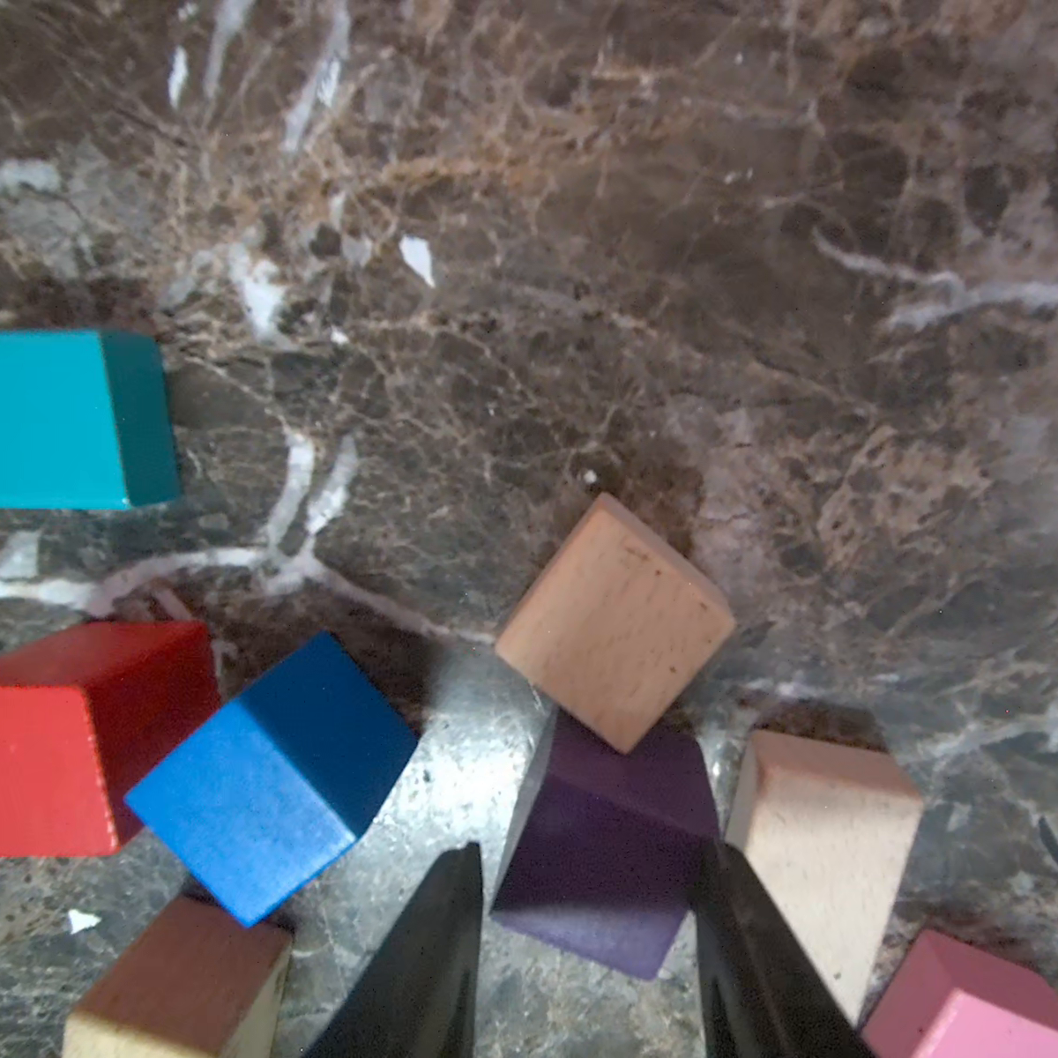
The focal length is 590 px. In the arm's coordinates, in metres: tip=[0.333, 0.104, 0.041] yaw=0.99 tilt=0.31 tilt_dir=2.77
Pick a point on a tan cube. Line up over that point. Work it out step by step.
Tan cube: pixel (617, 623)
Going straight down, the gripper lands at: (584, 879)
Error right in the picture ≈ 0.005 m
Error up in the picture ≈ 0.038 m
Picture right, in the arm's axes = (cos(yaw), sin(yaw)) = (cos(0.99), sin(0.99)) = (0.549, 0.836)
Picture up, in the arm's axes = (-sin(yaw), cos(yaw)) = (-0.836, 0.549)
Move = error right × picture right + error up × picture up = 0.005 × (0.549, 0.836) + 0.038 × (-0.836, 0.549) = (-0.029, 0.025) m
Goal = tip + move = (0.333, 0.104) + (-0.029, 0.025) = (0.304, 0.129) m
Distance to move = √((-0.029)² + 0.025²) = 0.038 m
Lined up before moving (within 0.02 m)? 0.038 ≥ 0.02, so no
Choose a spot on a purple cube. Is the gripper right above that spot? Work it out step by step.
Purple cube: pixel (613, 786)
Going straight down, the gripper lands at: (584, 879)
Error right in the picture ≈ 0.004 m
Error up in the picture ≈ 0.014 m
Picture right, in the arm's axes = (cos(yaw), sin(yaw)) = (cos(0.99), sin(0.99)) = (0.549, 0.836)
Picture up, in the arm's axes = (-sin(yaw), cos(yaw)) = (-0.836, 0.549)
Move = error right × picture right + error up × picture up = 0.004 × (0.549, 0.836) + 0.014 × (-0.836, 0.549) = (-0.010, 0.011) m
Goal = tip + move = (0.333, 0.104) + (-0.010, 0.011) = (0.323, 0.115) m
Distance to move = √((-0.010)² + 0.011²) = 0.015 m
Lined up (within 0.02 m)? 0.015 < 0.02, so yes
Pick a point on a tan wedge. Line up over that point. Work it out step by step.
Tan wedge: pixel (823, 841)
Going straight down, the gripper lands at: (584, 879)
Error right in the picture ≈ 0.043 m
Error up in the picture ≈ -0.002 m
Picture right, in the arm's axes = (cos(yaw), sin(yaw)) = (cos(0.99), sin(0.99)) = (0.549, 0.836)
Picture up, in the arm's axes = (-sin(yaw), cos(yaw)) = (-0.836, 0.549)
Move = error right × picture right + error up × picture up = 0.043 × (0.549, 0.836) + (-0.002) × (-0.836, 0.549) = (0.025, 0.035) m
Goal = tip + move = (0.333, 0.104) + (0.025, 0.035) = (0.358, 0.139) m
Distance to move = √(0.025² + 0.035²) = 0.043 m
Lined up before moving (within 0.02 m)? 0.043 ≥ 0.02, so no
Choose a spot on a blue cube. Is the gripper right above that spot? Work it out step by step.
Blue cube: pixel (272, 778)
Going straight down, the gripper lands at: (584, 879)
Error right in the picture ≈ -0.050 m
Error up in the picture ≈ 0.015 m
Picture right, in the arm's axes = (cos(yaw), sin(yaw)) = (cos(0.99), sin(0.99)) = (0.549, 0.836)
Picture up, in the arm's axes = (-sin(yaw), cos(yaw)) = (-0.836, 0.549)
Move = error right × picture right + error up × picture up = -0.050 × (0.549, 0.836) + 0.015 × (-0.836, 0.549) = (-0.040, -0.034) m
Goal = tip + move = (0.333, 0.104) + (-0.040, -0.034) = (0.293, 0.070) m
Distance to move = √((-0.040)² + (-0.034)²) = 0.052 m
Lined up (within 0.02 m)? 0.052 ≥ 0.02, so no
